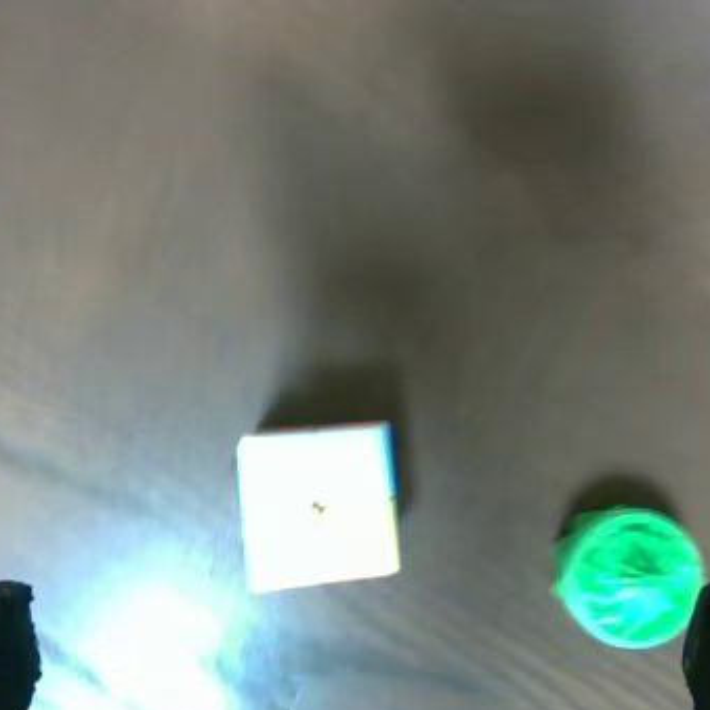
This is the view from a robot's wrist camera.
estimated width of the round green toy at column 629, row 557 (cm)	5.5
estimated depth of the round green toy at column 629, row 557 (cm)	25.9
